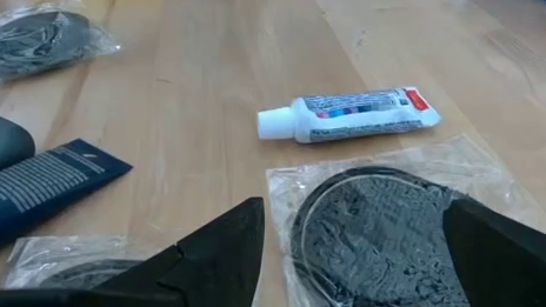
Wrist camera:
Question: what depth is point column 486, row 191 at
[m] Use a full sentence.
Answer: Along the camera's viewing axis, point column 486, row 191 is 0.18 m out.

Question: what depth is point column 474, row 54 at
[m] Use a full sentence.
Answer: Along the camera's viewing axis, point column 474, row 54 is 0.27 m out.

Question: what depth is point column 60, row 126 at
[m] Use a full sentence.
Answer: Along the camera's viewing axis, point column 60, row 126 is 0.25 m out.

